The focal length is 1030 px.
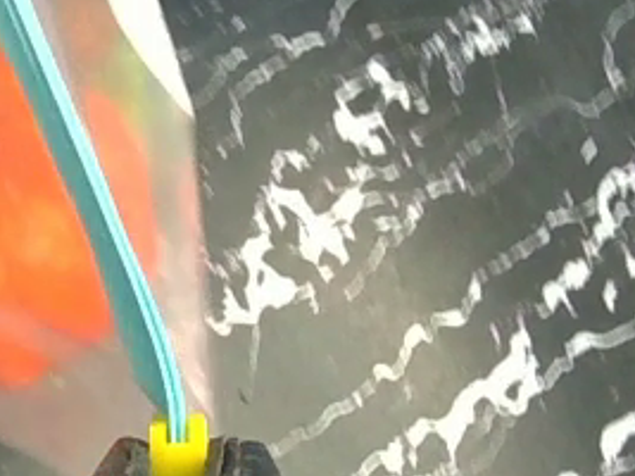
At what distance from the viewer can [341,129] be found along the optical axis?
459 mm

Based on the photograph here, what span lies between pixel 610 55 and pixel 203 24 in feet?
0.654

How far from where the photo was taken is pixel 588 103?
1.654 feet

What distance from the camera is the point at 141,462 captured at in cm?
13.0

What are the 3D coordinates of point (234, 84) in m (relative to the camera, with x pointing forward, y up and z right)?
(0.448, 0.065, -0.037)

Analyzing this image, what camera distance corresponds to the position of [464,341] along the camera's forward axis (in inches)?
17.84

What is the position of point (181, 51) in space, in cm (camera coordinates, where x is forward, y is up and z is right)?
(44.4, 7.8, -5.9)

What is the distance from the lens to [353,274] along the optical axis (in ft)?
1.456

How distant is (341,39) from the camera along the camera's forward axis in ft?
1.545

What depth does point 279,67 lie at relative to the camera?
1.501 ft

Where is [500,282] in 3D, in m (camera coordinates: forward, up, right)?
(0.466, -0.020, 0.080)

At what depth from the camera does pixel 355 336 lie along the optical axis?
0.437 metres

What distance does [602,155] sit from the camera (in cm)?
50.0
